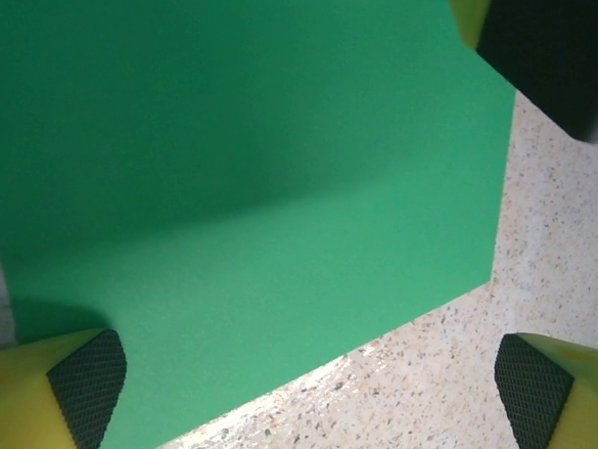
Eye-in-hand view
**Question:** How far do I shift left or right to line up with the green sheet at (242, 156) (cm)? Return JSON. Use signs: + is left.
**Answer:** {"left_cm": 1.7}

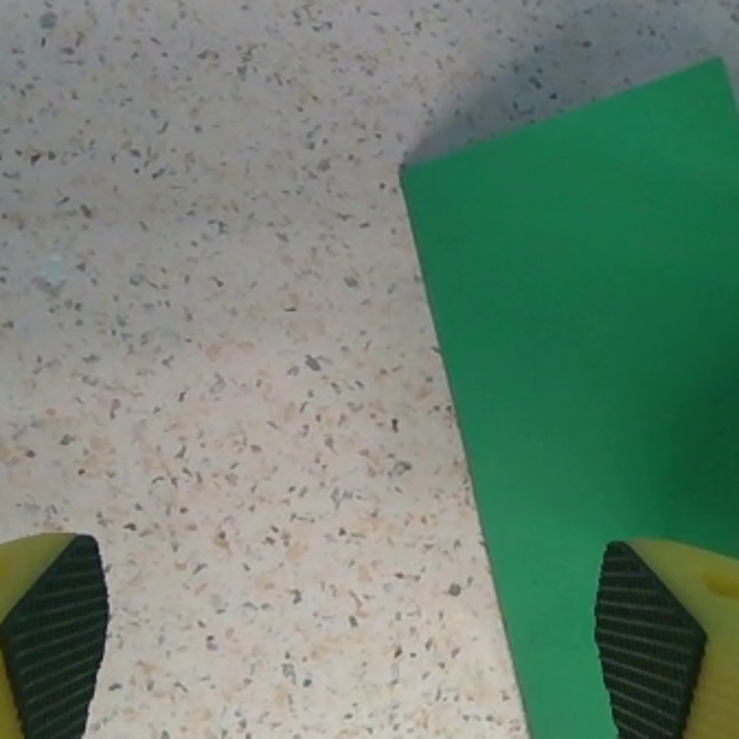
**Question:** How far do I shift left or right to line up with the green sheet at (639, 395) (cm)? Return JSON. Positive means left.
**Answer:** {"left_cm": -7.2}

